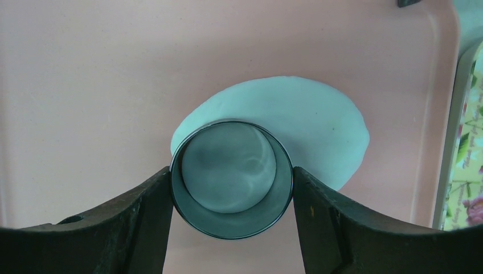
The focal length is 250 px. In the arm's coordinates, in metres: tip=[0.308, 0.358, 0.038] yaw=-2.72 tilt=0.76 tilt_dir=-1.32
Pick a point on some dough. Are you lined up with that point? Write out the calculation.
Dough: pixel (228, 165)
Where the gripper would land if lowered straight down: (232, 168)
Error right in the image: about -0.003 m
Error up in the image: about 0.001 m
Image right, in the arm's axes = (cos(yaw), sin(yaw)) = (cos(-2.72), sin(-2.72)) = (-0.912, -0.409)
Image up, in the arm's axes = (-sin(yaw), cos(yaw)) = (0.409, -0.912)
Move = error right * image right + error up * image up = -0.003 * (-0.912, -0.409) + 0.001 * (0.409, -0.912) = (0.003, 0.000) m
Goal = tip + move = (0.308, 0.358) + (0.003, 0.000) = (0.311, 0.358) m
Distance to move = sqrt(0.003^2 + 0.000^2) = 0.003 m
Lined up (within 0.02 m)? 0.003 < 0.02, so yes
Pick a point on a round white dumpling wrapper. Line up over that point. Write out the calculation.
Round white dumpling wrapper: pixel (311, 116)
Where the gripper would land if lowered straight down: (232, 168)
Error right in the image: about 0.046 m
Error up in the image: about 0.034 m
Image right, in the arm's axes = (cos(yaw), sin(yaw)) = (cos(-2.72), sin(-2.72)) = (-0.912, -0.409)
Image up, in the arm's axes = (-sin(yaw), cos(yaw)) = (0.409, -0.912)
Move = error right * image right + error up * image up = 0.046 * (-0.912, -0.409) + 0.034 * (0.409, -0.912) = (-0.028, -0.050) m
Goal = tip + move = (0.308, 0.358) + (-0.028, -0.050) = (0.280, 0.308) m
Distance to move = sqrt((-0.028)^2 + (-0.050)^2) = 0.057 m
Lined up before moving (within 0.02 m)? 0.057 >= 0.02, so no
